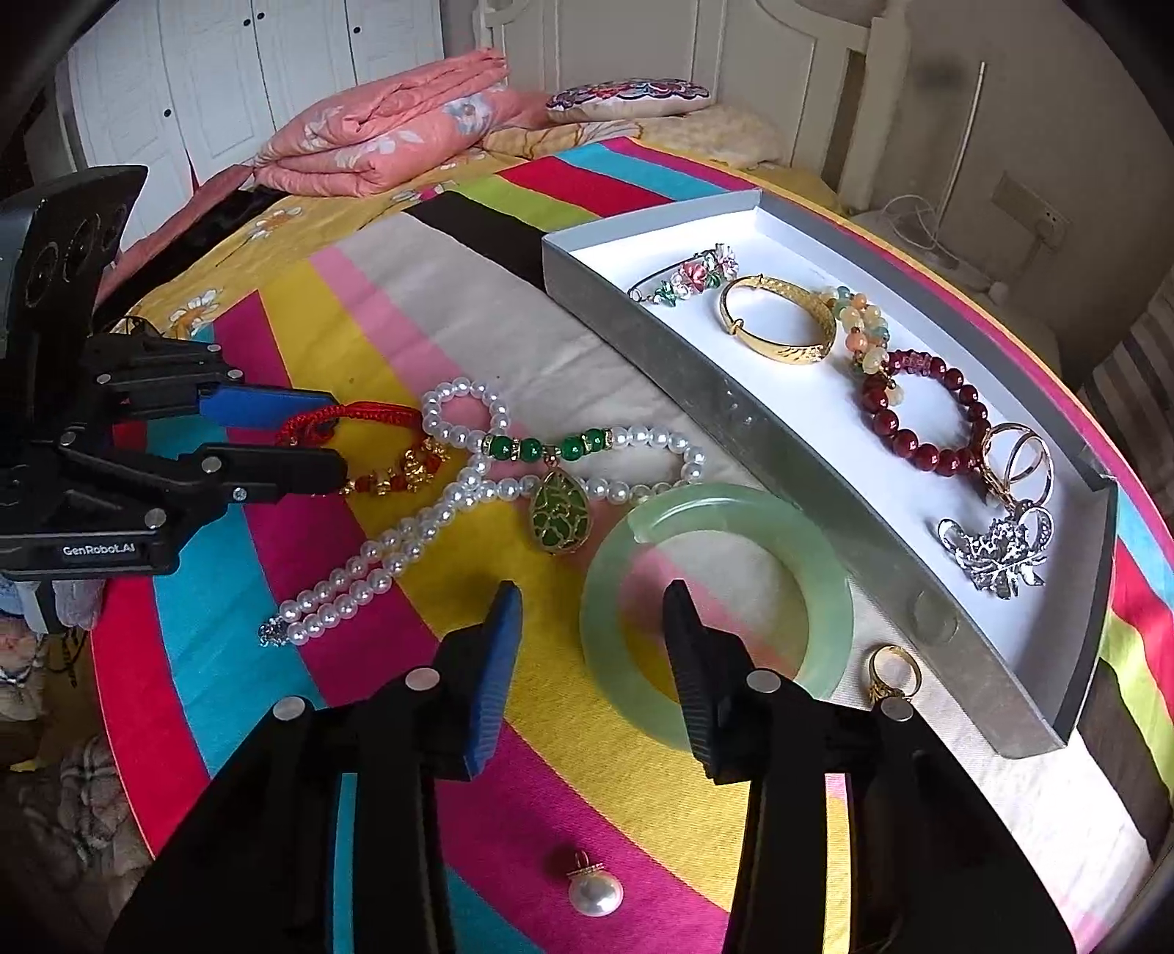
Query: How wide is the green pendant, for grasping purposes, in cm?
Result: 1.9 centimetres
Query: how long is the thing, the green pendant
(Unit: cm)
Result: 2.8 centimetres
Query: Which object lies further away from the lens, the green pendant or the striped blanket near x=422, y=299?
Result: the striped blanket
